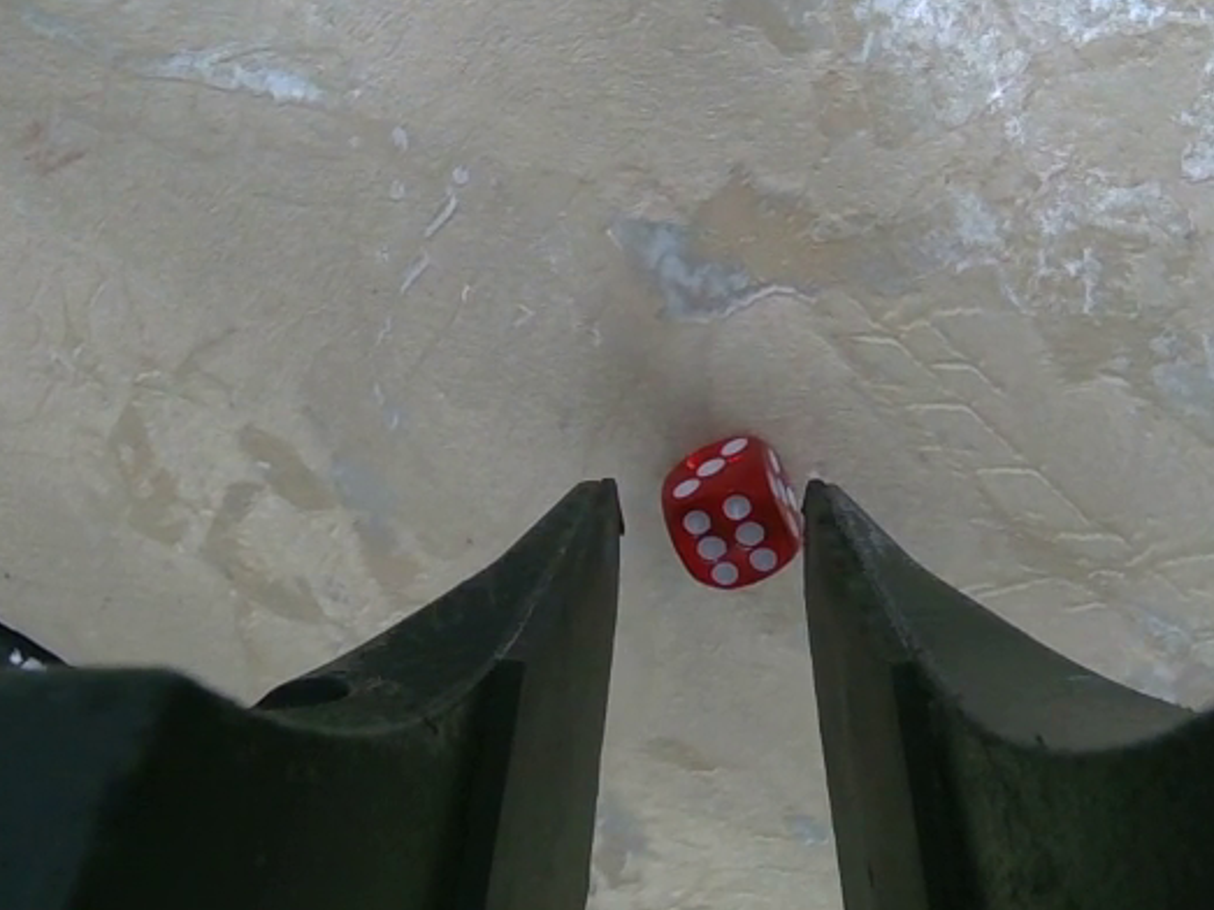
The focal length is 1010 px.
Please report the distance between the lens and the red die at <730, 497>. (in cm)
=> about 14.8 centimetres
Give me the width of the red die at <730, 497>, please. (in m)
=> about 0.019 metres
